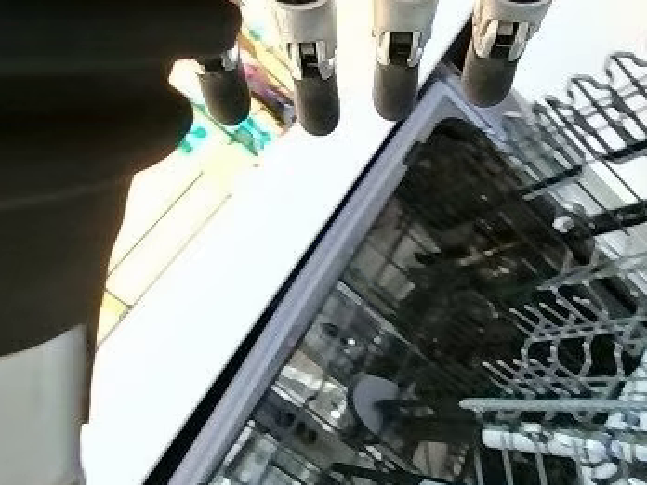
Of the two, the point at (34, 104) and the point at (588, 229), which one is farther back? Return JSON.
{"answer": "point at (588, 229)"}

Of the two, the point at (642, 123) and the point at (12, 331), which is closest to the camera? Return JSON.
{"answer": "point at (12, 331)"}

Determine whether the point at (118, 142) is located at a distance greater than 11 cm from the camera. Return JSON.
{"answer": false}

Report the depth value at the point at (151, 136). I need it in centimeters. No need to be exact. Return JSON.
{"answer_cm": 7}

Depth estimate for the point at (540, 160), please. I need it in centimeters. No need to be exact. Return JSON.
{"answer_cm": 62}

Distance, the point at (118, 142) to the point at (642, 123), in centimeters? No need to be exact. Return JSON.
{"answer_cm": 60}

